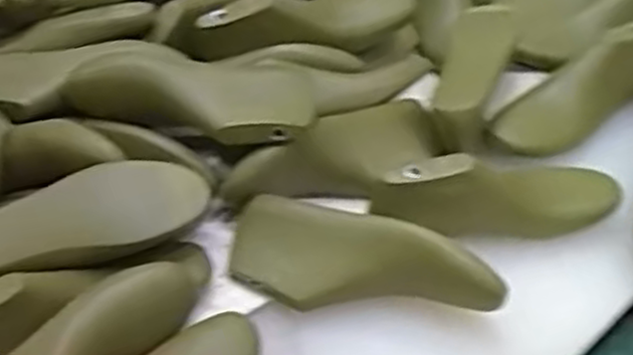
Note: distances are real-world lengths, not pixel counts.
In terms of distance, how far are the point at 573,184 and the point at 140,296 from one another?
444 millimetres

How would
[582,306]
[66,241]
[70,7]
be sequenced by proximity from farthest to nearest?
[70,7] > [582,306] > [66,241]

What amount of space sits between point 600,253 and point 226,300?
14.62 inches

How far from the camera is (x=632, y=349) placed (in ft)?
2.563

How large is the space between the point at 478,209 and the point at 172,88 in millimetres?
323

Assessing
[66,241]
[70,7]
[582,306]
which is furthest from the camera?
[70,7]

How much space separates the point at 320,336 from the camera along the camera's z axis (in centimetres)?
70.9

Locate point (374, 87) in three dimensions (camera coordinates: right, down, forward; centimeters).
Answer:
(6.3, -9.9, 87.4)

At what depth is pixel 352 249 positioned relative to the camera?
715mm

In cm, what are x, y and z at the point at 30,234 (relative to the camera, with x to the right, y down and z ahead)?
(-25.3, 5.0, 68.0)

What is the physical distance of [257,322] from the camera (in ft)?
2.317

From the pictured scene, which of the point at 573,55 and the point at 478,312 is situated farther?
the point at 573,55

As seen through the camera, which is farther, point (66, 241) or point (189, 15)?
point (189, 15)

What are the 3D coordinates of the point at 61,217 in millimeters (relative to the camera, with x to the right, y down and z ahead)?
(-228, 35, 690)

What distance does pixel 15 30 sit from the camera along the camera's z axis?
0.882 meters

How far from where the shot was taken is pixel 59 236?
0.678m

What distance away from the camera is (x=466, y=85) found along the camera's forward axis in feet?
2.967

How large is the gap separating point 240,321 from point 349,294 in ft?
0.345

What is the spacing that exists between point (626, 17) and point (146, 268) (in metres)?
0.664

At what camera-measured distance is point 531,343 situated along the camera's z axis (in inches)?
28.28

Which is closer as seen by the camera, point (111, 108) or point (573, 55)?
point (111, 108)

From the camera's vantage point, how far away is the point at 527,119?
2.979 feet

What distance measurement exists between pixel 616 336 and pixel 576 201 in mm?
140
